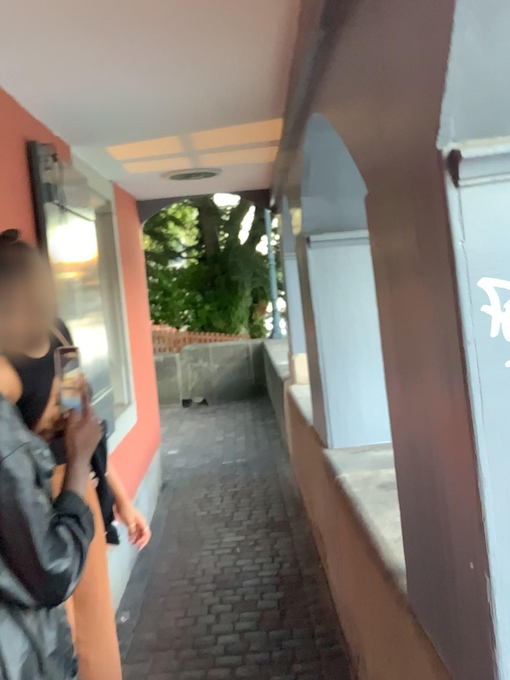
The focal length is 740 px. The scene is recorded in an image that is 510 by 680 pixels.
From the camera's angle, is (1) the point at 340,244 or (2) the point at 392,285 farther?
(1) the point at 340,244

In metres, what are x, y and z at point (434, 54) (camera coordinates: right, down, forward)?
(0.25, -0.39, 1.01)

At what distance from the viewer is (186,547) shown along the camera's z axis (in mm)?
4231

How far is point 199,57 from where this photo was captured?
2253 mm

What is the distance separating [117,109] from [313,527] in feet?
7.00

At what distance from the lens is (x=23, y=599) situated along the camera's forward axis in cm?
116

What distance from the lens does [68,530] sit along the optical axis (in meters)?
1.23

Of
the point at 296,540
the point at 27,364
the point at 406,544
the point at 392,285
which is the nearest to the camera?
the point at 392,285

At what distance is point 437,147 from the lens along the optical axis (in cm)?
107

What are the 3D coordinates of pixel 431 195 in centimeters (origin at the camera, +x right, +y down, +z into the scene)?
(27, -22, 115)

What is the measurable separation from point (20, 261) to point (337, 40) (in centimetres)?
86

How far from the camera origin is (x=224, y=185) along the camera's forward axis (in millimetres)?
4666

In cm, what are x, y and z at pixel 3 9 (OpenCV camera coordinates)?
(-61, -80, 174)

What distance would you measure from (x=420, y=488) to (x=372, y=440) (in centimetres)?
164

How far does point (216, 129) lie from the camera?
132 inches

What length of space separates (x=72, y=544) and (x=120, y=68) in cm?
158

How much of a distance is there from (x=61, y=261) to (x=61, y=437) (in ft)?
9.20

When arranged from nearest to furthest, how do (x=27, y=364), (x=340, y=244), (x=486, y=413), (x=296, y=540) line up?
1. (x=486, y=413)
2. (x=27, y=364)
3. (x=340, y=244)
4. (x=296, y=540)

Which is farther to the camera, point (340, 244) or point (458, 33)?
point (340, 244)

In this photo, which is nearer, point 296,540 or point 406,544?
point 406,544

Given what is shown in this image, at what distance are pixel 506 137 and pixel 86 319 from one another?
3.54 metres

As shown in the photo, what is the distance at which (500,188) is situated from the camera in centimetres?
106

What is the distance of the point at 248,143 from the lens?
3.65 metres
